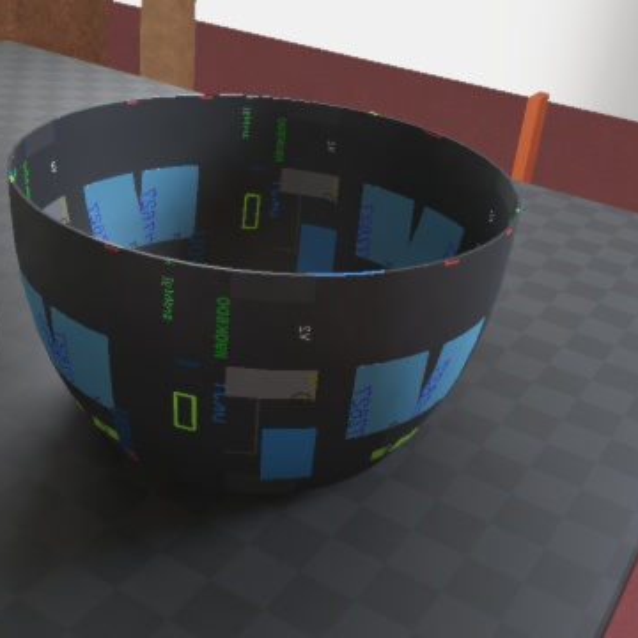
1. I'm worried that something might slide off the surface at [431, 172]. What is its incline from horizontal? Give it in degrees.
88
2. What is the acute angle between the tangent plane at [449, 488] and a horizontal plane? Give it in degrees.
0
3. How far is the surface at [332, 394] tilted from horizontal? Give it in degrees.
80
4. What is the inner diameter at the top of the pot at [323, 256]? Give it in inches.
9.3
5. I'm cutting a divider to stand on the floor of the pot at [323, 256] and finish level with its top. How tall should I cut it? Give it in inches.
4.8
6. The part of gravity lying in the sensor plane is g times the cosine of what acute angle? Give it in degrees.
29
